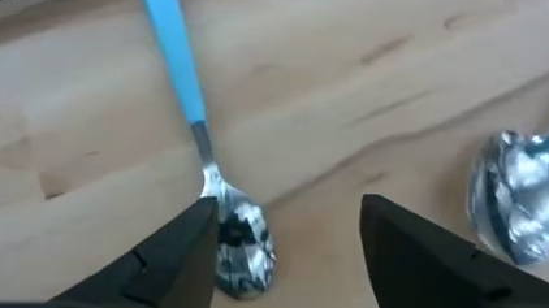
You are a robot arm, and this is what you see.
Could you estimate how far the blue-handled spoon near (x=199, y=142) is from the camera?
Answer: In this image, the depth of the blue-handled spoon near (x=199, y=142) is roughly 16.9 cm.
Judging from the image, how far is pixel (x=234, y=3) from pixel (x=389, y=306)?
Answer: A string stretched from pixel (x=234, y=3) to pixel (x=389, y=306) would measure 14.2 cm.
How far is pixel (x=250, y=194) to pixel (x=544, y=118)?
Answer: The distance separating pixel (x=250, y=194) and pixel (x=544, y=118) is roughly 12.5 cm.
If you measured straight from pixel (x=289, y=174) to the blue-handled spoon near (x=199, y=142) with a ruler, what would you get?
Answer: distance from pixel (x=289, y=174) to the blue-handled spoon near (x=199, y=142) is roughly 3.8 cm
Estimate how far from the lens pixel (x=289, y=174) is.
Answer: The depth at pixel (x=289, y=174) is 17.1 cm.
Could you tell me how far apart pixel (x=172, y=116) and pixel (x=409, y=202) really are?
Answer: A straight line from pixel (x=172, y=116) to pixel (x=409, y=202) would be 10.2 cm long.
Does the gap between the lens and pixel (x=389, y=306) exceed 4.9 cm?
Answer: Yep
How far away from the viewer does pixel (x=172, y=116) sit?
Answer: The z-distance from the camera to pixel (x=172, y=116) is 17.4 cm.
